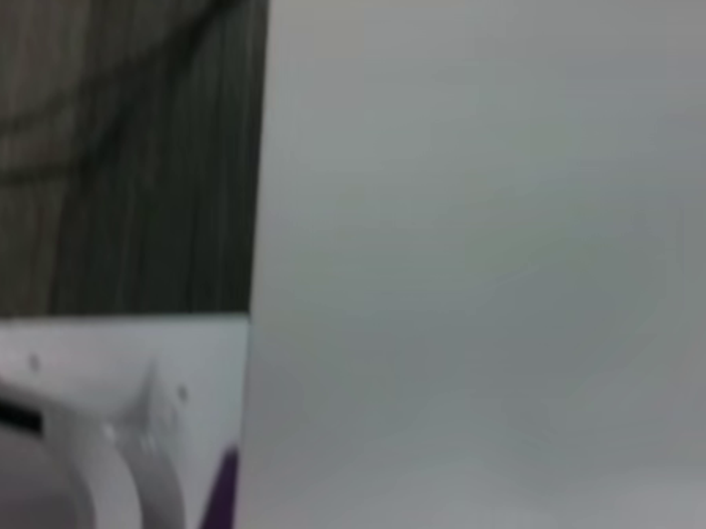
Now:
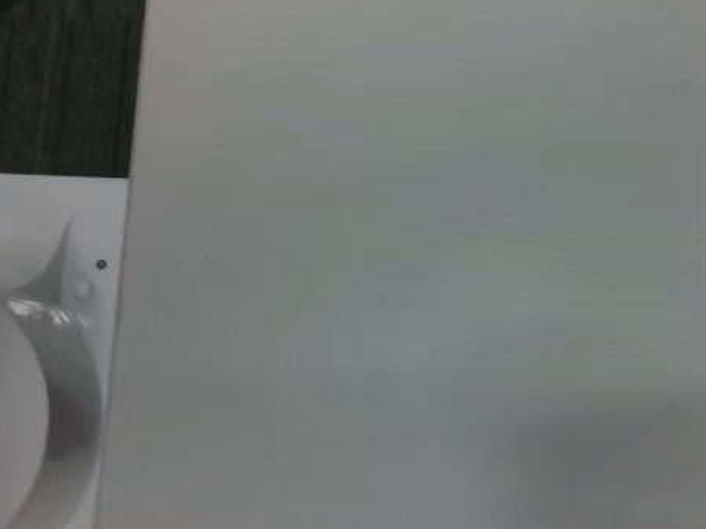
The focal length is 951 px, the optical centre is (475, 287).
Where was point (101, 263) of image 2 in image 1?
[182, 392]
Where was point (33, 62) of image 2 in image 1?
[115, 226]
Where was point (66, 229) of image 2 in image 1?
[152, 364]
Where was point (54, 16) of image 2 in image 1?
[132, 186]
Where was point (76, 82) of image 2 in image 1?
[152, 242]
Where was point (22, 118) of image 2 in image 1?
[105, 277]
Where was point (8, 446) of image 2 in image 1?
out of view
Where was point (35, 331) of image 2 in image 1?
[128, 453]
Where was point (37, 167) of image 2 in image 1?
[118, 319]
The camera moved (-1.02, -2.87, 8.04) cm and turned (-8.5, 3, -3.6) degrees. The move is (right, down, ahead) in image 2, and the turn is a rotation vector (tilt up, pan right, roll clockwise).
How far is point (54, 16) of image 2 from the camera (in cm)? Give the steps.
Match in image 1: (132, 186)
Lens distortion: small
Without the rotation = (132, 186) rotated by (8.5, -3, 3.6) degrees = (75, 12)
Parallax in x = 75 - 54 = 21 px
Pixels from centre = 75 - 475 = -400 px
Depth = (focal length × move right - pixels from centre × move ahead) / parallax = (951 × (-1.02) - (-400) × 8.04) / 21 = (-970.02 - (-3216)) / 21 = 2245.98 / 21 = 107.0 cm
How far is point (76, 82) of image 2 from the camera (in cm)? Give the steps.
Match in image 1: (152, 242)
Lens distortion: small
Without the rotation = (152, 242) rotated by (8.5, -3, 3.6) degrees = (96, 73)
Parallax in x = 96 - 76 = 20 px
Pixels from centre = 96 - 475 = -379 px
Depth = (focal length × move right - pixels from centre × move ahead) / parallax = (951 × (-1.02) - (-379) × 8.04) / 20 = (-970.02 - (-3047.16)) / 20 = 2077.14 / 20 = 103.9 cm
